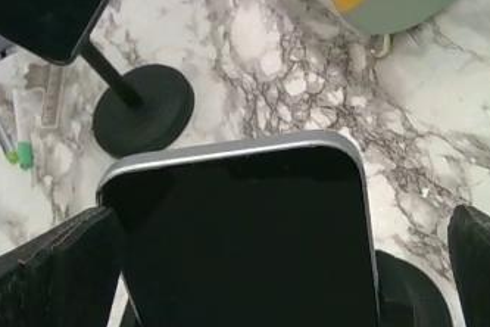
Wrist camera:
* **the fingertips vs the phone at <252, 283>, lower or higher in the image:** higher
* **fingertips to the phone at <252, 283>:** 0.022 m
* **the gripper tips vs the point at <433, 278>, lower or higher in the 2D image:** higher
